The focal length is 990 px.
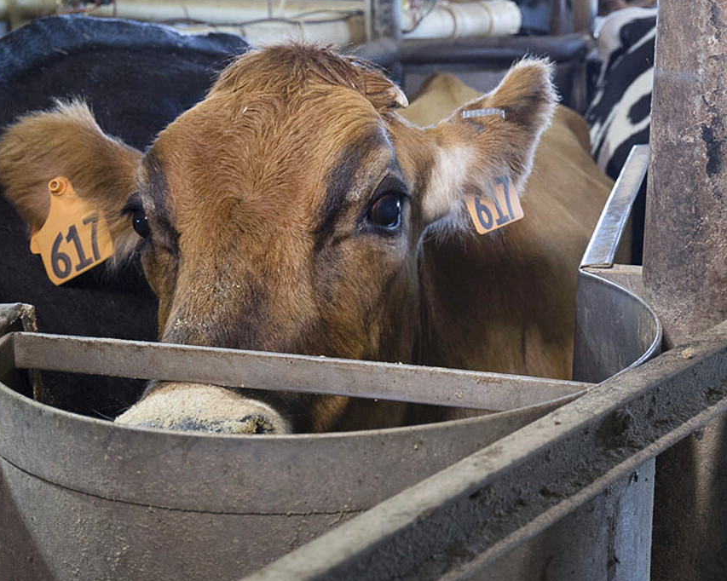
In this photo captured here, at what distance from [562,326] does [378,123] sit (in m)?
1.11

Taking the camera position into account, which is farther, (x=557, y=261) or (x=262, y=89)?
(x=557, y=261)

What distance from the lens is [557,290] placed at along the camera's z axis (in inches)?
116

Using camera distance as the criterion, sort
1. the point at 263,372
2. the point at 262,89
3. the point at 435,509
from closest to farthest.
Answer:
1. the point at 435,509
2. the point at 263,372
3. the point at 262,89

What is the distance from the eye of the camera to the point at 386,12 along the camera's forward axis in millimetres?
5137

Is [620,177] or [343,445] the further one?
[620,177]

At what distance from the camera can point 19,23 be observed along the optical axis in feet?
18.4

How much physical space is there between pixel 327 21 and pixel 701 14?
3.98 m

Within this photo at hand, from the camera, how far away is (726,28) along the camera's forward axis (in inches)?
54.3

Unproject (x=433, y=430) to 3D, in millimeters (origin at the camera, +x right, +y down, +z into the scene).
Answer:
(70, 140, 986)

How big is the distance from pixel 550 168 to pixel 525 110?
130cm

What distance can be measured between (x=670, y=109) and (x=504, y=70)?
4.51 meters

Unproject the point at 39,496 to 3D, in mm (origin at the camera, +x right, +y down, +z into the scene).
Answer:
(-353, 225, 1085)

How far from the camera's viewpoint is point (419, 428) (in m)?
0.98

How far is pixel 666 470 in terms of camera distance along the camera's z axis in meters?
1.45

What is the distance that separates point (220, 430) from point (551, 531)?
443mm

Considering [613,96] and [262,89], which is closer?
[262,89]

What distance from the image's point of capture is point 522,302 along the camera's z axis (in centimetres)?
285

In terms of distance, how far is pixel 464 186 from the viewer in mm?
2347

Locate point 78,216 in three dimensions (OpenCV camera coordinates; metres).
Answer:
(-0.71, -0.18, 2.48)

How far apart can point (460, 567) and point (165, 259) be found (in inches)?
52.7

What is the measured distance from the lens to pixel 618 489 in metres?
1.07

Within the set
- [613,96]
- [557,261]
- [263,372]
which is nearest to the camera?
[263,372]
